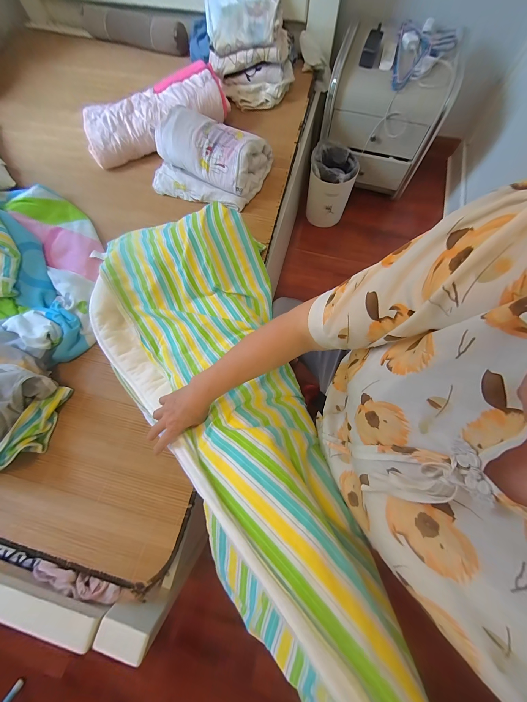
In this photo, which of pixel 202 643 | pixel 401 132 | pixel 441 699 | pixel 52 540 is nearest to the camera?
pixel 441 699

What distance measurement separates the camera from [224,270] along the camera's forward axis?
652 mm

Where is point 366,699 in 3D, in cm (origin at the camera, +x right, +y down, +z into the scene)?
(7.9, 26.8, 18.2)

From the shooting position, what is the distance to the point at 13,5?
111.6cm

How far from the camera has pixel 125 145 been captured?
2.784 feet

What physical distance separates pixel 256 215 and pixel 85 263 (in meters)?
0.557

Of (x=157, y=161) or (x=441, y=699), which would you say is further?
(x=157, y=161)

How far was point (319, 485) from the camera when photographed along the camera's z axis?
0.385 m

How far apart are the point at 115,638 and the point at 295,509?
0.482 meters

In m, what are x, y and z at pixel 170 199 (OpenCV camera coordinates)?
(-0.334, -0.543, 0.850)

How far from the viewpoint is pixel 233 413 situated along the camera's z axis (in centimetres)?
43.7

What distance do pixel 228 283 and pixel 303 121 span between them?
2.736 feet

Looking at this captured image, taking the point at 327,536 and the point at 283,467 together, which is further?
the point at 283,467

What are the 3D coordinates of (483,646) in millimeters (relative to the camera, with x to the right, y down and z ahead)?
(171, 230, 184)

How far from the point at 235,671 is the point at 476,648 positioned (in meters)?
1.061

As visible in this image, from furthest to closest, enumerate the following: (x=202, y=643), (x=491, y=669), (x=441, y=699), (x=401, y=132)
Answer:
(x=401, y=132) → (x=202, y=643) → (x=441, y=699) → (x=491, y=669)

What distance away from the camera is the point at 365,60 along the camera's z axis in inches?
38.07

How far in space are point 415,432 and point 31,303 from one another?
96.5cm

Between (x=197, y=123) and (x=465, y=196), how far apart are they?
1537mm

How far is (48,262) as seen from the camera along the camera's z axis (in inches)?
27.76

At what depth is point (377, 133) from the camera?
104.5 cm

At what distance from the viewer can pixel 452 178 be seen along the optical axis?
1341 mm

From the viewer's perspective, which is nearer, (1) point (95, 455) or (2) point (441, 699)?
(2) point (441, 699)
